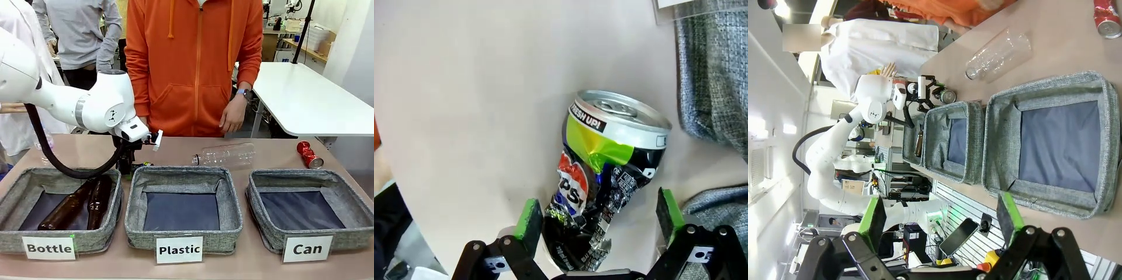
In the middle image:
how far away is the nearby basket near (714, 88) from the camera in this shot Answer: 9.2 cm
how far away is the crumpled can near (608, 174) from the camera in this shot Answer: 10.2 cm
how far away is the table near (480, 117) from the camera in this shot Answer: 15.6 cm
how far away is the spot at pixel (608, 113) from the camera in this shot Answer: 8.9 cm
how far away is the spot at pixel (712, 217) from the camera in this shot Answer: 12.6 cm
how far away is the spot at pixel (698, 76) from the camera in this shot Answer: 11.1 cm
